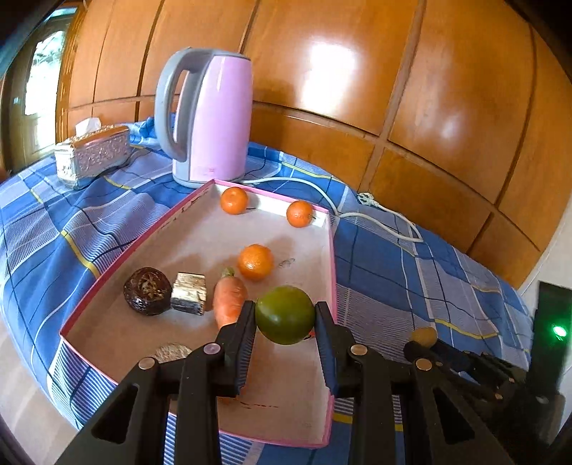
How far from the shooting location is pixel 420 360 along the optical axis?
0.067 meters

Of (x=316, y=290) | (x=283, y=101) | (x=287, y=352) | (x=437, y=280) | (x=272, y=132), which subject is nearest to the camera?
(x=287, y=352)

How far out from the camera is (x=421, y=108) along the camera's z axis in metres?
0.351

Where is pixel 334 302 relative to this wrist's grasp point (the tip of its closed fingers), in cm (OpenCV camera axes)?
(4.4, 1.1, 5.3)

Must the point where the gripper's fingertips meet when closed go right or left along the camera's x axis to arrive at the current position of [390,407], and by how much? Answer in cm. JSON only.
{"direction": "right", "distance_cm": 3.2}

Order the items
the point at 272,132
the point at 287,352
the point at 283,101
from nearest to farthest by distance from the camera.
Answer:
1. the point at 287,352
2. the point at 283,101
3. the point at 272,132

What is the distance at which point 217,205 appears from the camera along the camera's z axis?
0.312m

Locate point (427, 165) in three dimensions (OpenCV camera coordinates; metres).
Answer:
(0.345, -0.201, 0.420)

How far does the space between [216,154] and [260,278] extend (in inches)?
9.25

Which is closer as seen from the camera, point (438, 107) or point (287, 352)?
point (287, 352)

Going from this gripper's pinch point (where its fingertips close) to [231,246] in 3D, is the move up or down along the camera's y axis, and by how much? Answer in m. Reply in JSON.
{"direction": "up", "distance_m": 0.038}

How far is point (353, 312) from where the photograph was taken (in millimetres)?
221

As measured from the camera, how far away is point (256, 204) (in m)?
0.330

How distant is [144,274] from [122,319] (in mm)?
44

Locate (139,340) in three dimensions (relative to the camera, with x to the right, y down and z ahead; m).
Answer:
(-0.111, 0.070, 0.131)

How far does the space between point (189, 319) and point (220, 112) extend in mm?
298

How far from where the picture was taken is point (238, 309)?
155 millimetres

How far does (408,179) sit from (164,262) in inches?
20.70

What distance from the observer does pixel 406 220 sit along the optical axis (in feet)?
1.421

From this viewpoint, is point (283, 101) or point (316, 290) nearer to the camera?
point (316, 290)

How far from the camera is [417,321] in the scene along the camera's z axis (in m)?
0.233

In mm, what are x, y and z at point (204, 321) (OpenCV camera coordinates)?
(-65, 59, 164)

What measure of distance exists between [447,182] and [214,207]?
0.533 meters

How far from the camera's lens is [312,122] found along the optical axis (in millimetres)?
451

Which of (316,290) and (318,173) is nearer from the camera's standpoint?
(316,290)

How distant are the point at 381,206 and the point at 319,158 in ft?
0.613

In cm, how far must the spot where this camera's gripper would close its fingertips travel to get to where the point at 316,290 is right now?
10.4
